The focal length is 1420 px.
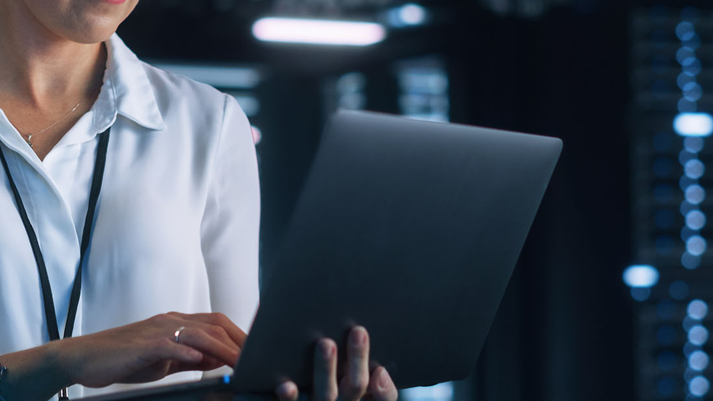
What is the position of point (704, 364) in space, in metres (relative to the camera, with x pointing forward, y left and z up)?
(7.10, -1.68, -0.79)

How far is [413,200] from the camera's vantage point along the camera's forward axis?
115 centimetres

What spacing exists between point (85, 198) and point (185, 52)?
6.95 metres

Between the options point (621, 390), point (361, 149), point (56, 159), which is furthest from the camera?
point (621, 390)

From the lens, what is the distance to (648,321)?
698 centimetres

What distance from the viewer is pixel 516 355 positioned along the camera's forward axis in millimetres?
7203

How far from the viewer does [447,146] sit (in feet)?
3.79

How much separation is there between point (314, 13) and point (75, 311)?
64.9ft

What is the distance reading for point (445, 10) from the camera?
735cm

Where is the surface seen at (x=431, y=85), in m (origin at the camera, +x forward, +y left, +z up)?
(7.66, -0.40, 0.62)

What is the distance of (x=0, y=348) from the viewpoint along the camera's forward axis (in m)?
1.22

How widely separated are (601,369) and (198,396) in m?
6.04

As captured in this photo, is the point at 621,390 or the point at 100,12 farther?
the point at 621,390

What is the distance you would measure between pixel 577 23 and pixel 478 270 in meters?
6.08

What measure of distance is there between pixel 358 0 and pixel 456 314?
22.3m

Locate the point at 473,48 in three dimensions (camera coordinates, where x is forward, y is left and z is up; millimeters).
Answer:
(7267, -591, 777)

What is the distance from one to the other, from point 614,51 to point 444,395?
201cm

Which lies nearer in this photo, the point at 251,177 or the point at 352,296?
the point at 352,296

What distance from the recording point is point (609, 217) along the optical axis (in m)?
6.98

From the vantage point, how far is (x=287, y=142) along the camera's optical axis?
25.6 ft

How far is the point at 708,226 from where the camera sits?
283 inches

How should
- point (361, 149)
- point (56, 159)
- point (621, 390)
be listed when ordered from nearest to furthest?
point (361, 149) < point (56, 159) < point (621, 390)

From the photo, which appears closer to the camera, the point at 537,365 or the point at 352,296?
the point at 352,296
